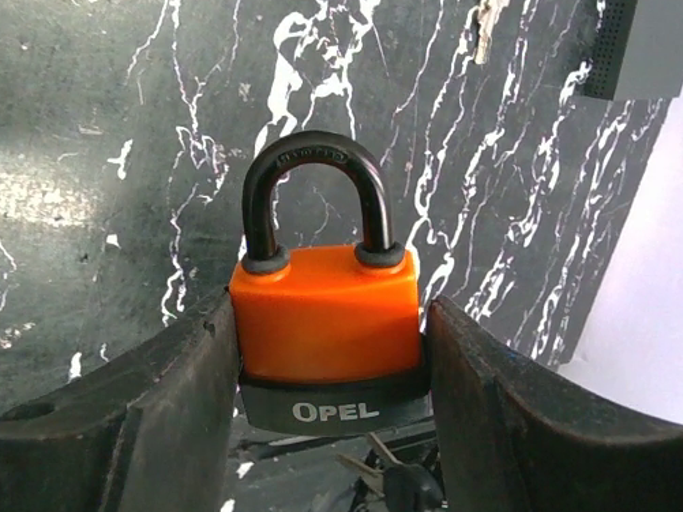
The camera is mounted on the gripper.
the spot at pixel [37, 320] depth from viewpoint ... 24 centimeters
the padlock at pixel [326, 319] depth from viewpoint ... 13 centimeters
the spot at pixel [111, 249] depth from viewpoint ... 25 centimeters
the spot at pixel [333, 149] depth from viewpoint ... 12 centimeters
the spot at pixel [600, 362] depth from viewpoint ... 70 centimeters
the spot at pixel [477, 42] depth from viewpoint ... 37 centimeters
